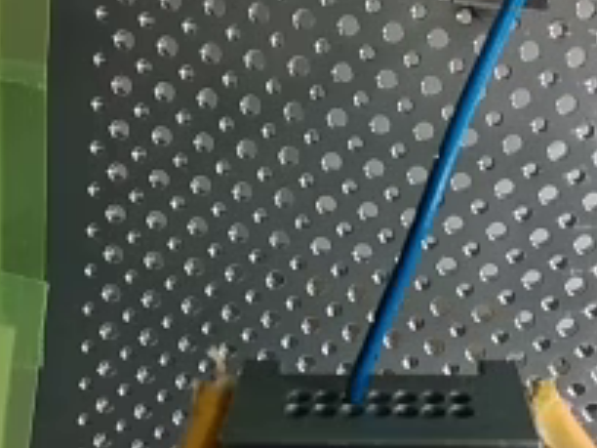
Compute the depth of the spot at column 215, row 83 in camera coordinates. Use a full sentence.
The estimated depth of the spot at column 215, row 83 from the camera is 40.9 cm.
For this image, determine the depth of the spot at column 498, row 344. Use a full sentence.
From where the picture was taken, the spot at column 498, row 344 is about 41.0 cm away.
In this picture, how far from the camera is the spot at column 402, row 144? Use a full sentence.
Looking through the camera, the spot at column 402, row 144 is about 40.3 cm away.
